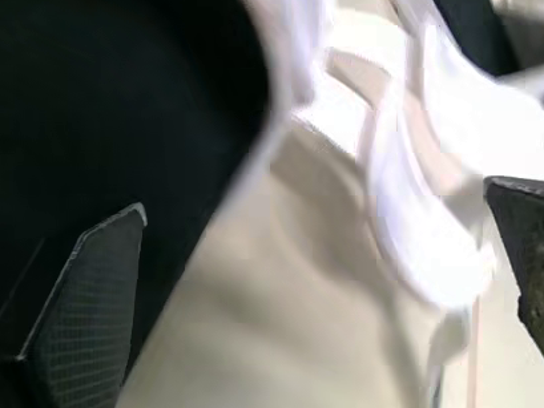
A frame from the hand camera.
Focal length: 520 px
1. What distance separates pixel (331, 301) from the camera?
0.201 m from the camera.
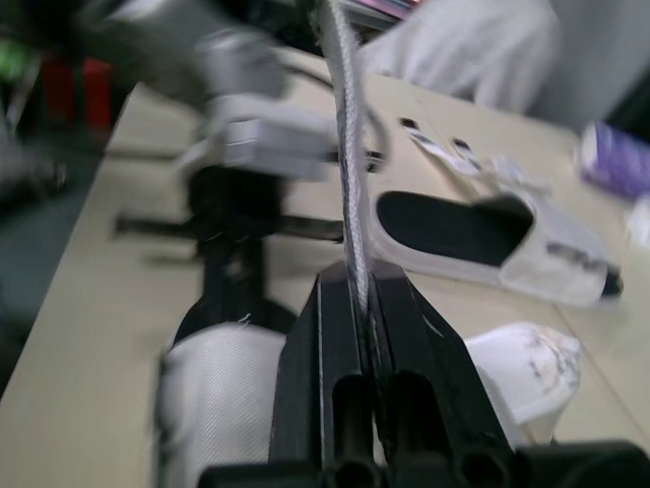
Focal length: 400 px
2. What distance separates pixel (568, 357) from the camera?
0.201 m from the camera.
